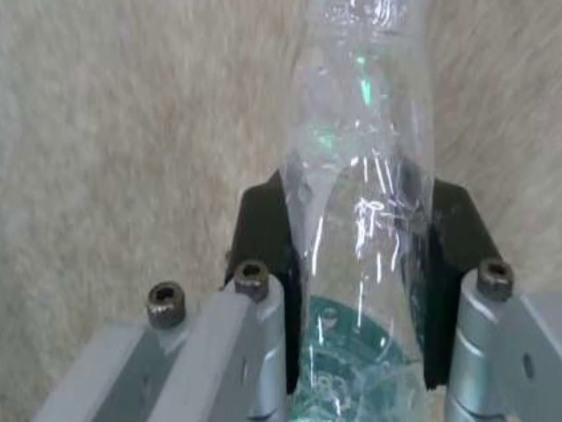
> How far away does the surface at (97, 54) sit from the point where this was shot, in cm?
about 27.2 cm
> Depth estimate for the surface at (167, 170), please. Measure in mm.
about 271 mm
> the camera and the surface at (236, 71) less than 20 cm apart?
no
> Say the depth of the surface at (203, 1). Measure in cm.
about 24.2 cm
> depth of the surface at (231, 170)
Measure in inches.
about 10.0 in
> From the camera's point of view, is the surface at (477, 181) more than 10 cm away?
yes
